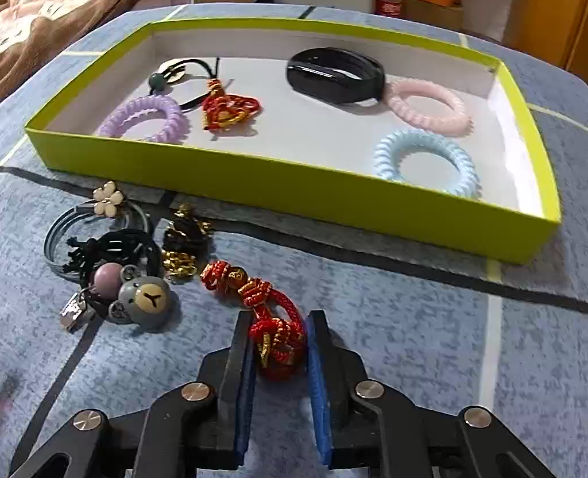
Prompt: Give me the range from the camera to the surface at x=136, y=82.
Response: It's about 23.1 cm away.

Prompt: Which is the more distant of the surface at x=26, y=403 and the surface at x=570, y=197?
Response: The farther one is the surface at x=570, y=197.

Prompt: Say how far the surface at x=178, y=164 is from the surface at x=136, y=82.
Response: I get 14.2 cm.

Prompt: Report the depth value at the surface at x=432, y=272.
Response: Somewhere near 13.7 cm.

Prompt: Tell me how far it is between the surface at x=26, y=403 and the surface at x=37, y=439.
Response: Approximately 1.7 cm.

